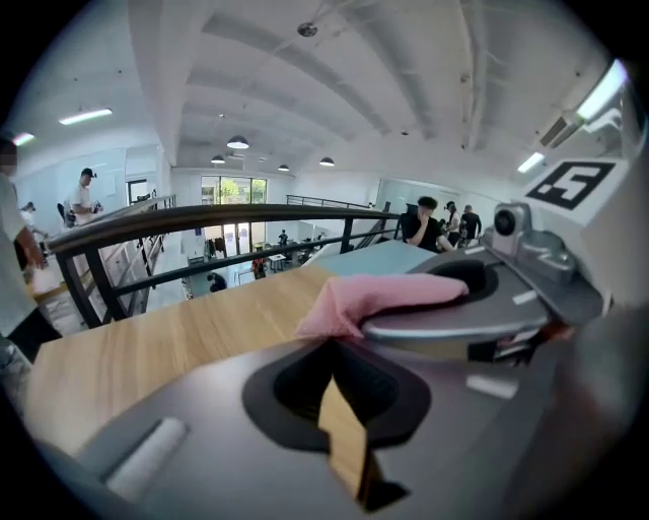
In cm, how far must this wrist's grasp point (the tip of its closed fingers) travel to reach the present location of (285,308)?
37.3

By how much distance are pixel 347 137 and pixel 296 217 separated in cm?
643.6

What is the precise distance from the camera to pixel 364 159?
5300 mm

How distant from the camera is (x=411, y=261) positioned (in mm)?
1016

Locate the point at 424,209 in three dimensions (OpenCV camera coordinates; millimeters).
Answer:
(1161, -608, 1642)

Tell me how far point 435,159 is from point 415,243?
4657 millimetres

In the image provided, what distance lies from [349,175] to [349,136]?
1.569 m

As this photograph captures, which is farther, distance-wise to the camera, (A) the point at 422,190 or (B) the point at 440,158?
(A) the point at 422,190

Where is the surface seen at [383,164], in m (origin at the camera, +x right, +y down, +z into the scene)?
(2.052, -3.587, 5.018)

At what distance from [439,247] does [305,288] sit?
6.452 ft

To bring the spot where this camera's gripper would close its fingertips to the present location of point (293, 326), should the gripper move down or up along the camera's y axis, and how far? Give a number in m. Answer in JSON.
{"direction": "down", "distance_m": 0.125}

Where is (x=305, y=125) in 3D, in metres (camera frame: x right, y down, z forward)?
(-0.817, -4.715, 4.327)

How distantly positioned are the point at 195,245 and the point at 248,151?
474.9cm

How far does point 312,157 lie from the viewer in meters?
6.239

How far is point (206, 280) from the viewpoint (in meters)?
4.401

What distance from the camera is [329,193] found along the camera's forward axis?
6.547 meters

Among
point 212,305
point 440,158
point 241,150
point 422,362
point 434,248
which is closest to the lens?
point 422,362

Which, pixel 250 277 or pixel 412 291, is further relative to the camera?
pixel 250 277

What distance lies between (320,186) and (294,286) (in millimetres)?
6963

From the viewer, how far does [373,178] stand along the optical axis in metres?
5.482

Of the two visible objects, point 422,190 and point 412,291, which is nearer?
point 412,291

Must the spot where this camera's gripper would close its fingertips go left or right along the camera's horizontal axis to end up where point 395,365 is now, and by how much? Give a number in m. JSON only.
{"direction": "right", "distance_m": 0.025}

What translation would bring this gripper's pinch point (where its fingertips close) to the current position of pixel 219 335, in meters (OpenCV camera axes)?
(-0.277, 0.134, 0.197)

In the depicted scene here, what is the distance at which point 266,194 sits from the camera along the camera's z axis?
687.1 cm

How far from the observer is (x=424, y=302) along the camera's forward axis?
72 millimetres

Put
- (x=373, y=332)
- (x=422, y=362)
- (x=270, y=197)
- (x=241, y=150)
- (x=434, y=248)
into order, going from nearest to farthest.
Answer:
(x=422, y=362) < (x=373, y=332) < (x=434, y=248) < (x=241, y=150) < (x=270, y=197)

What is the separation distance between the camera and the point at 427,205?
1608 millimetres
